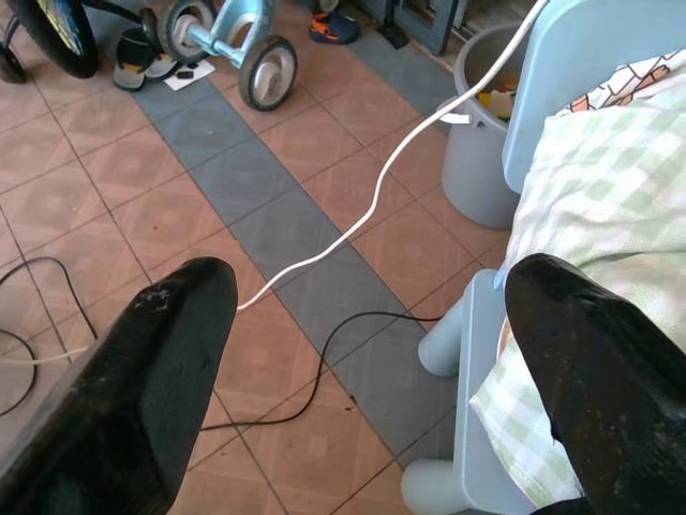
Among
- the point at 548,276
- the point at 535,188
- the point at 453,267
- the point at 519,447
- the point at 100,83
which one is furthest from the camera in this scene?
the point at 100,83

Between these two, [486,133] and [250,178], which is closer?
[486,133]

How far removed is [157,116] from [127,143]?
0.100 m

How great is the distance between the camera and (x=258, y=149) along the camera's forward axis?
1.017 m

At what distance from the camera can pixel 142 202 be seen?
0.950 metres

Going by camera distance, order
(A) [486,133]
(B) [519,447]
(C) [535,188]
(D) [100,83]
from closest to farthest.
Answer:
(B) [519,447]
(C) [535,188]
(A) [486,133]
(D) [100,83]

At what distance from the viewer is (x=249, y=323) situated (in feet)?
2.730

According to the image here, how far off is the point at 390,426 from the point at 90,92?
1069 mm

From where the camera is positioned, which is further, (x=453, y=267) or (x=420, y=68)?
(x=420, y=68)

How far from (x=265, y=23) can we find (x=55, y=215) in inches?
25.31

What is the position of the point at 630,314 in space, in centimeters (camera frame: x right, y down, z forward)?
(4.4, 0.9, 6.8)

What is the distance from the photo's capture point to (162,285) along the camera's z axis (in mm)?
75

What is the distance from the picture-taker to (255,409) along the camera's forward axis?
0.761 m

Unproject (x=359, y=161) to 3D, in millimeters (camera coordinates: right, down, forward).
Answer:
(26, -221, 1003)

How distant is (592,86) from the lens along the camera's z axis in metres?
0.315

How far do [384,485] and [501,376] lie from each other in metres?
0.548

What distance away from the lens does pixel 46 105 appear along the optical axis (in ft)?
3.497

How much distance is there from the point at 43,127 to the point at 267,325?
760mm

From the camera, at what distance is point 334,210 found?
946 millimetres

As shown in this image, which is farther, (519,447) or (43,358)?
(43,358)

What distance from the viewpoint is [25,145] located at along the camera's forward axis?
101.2 cm

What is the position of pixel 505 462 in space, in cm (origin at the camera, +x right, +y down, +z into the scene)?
(9.3, 12.2, 25.7)

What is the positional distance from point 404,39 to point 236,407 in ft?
3.335
